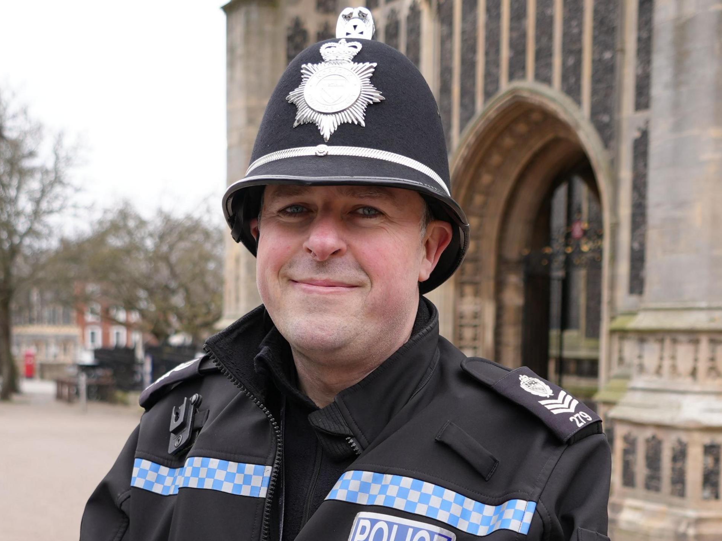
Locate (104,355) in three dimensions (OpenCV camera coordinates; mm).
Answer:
(-6857, 2259, 22698)

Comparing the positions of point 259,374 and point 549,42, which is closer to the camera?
point 259,374

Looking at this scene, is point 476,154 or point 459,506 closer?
point 459,506

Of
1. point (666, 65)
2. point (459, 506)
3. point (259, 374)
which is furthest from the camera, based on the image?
point (666, 65)

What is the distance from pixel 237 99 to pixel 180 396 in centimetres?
1078

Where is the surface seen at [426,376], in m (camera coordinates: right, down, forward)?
(0.14, 0.23, 1.84)

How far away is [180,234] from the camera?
25.5 metres

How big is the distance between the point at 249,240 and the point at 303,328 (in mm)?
482

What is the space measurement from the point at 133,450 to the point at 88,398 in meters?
20.5

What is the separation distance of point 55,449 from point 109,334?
191 feet

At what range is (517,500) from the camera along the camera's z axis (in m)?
1.56

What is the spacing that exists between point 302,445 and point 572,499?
0.60m

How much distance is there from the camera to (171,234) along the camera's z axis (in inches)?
1015

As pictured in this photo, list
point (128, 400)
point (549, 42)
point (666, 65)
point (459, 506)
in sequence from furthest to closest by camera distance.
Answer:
point (128, 400) > point (549, 42) > point (666, 65) > point (459, 506)

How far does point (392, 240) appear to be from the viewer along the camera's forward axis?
172 cm

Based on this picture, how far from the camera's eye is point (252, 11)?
1238 cm

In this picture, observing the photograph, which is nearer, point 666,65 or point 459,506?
point 459,506

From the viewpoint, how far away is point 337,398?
1747 mm

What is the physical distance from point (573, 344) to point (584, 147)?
8.65m

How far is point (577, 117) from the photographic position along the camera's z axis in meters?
8.84

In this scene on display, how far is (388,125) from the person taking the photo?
174 centimetres

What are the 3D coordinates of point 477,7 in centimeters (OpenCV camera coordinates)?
(140, -315, 1023)

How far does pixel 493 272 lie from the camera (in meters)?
11.1
